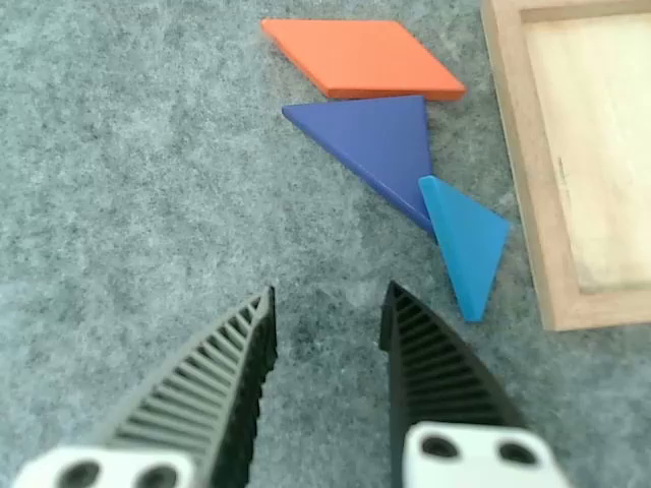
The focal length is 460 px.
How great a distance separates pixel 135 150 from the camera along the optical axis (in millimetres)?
157

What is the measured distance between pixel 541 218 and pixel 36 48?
184mm

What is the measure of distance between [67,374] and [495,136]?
160 millimetres

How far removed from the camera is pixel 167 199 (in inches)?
6.05

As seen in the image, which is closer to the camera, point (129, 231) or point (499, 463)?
point (499, 463)

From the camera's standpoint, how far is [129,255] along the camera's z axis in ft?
0.49

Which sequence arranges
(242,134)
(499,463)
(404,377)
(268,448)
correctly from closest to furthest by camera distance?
(499,463), (404,377), (268,448), (242,134)

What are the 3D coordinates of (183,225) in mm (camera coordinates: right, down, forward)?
(-46, -7, 152)

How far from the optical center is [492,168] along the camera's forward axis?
15.7cm

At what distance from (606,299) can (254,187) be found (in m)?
0.12

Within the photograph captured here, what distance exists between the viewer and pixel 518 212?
6.06 inches

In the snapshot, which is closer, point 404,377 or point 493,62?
point 404,377

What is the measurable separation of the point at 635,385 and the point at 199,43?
18.3 centimetres

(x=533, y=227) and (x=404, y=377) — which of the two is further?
(x=533, y=227)

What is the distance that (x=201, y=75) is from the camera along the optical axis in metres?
0.16

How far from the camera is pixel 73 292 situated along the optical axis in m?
0.15

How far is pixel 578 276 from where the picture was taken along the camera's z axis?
148 mm

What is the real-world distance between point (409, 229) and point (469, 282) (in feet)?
0.09

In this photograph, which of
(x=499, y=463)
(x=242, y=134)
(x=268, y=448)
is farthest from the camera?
(x=242, y=134)

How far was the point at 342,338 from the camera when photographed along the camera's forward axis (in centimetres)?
14.4

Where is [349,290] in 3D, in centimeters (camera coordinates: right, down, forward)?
(0.8, 1.4, 14.7)

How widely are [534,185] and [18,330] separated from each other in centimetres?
17.0

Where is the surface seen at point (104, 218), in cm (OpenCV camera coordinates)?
(-7.3, -0.9, 15.3)
